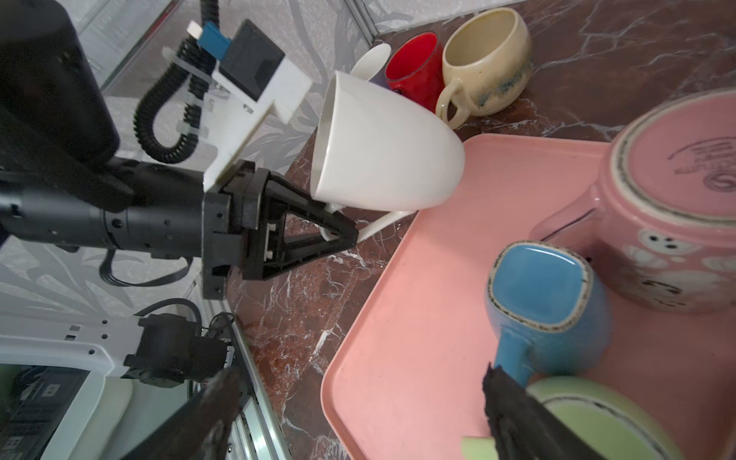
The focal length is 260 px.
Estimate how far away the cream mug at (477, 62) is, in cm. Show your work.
Actual size ≈ 11.4 cm
Edge pixels: (462, 25), (498, 111)
Apparent size = √((498 − 462)² + (111 − 25)²) = 93 px
Distance = focal length × actual size ÷ apparent size = 260 × 11.4 ÷ 93 = 31.9 cm
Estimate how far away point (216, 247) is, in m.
0.149
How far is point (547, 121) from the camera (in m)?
0.307
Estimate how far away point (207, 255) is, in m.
0.149
